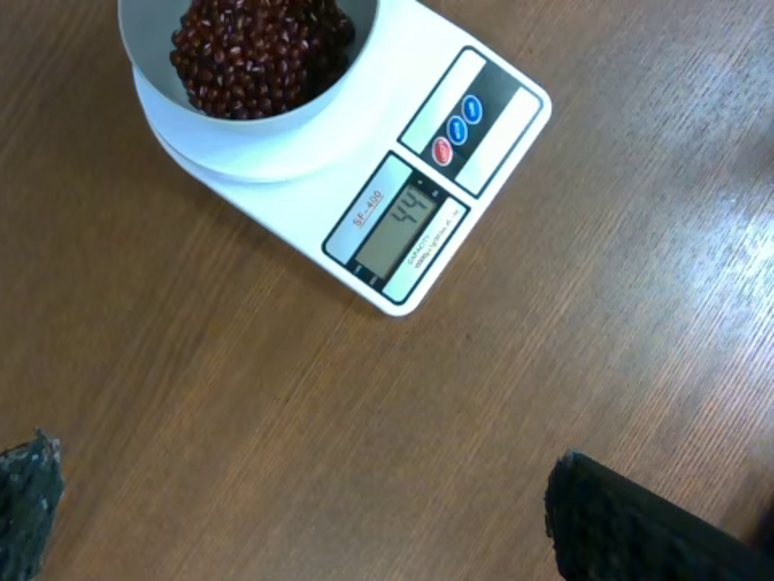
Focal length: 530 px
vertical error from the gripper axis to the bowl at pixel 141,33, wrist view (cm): 7.4 up
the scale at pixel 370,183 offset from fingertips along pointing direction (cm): 21.6
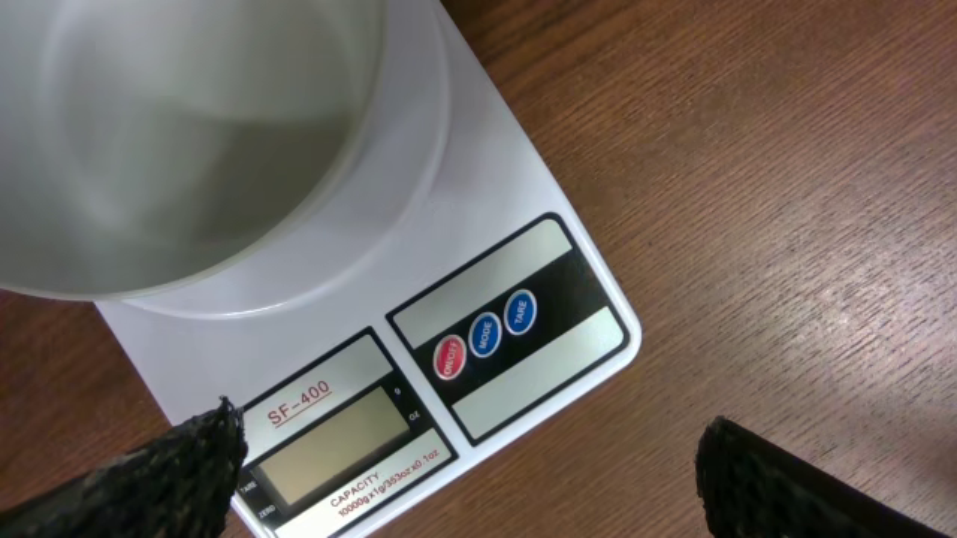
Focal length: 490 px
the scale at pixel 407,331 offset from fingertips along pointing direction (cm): 6.8
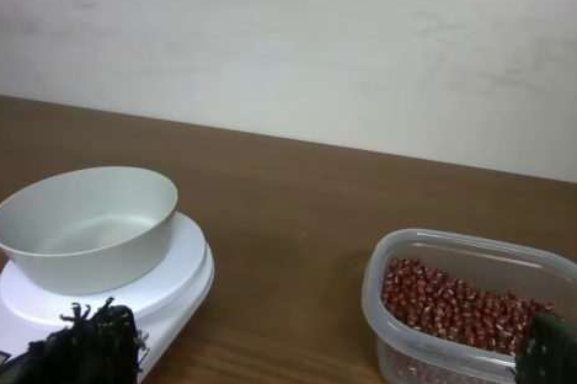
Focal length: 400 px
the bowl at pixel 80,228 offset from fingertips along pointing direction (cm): 21.5
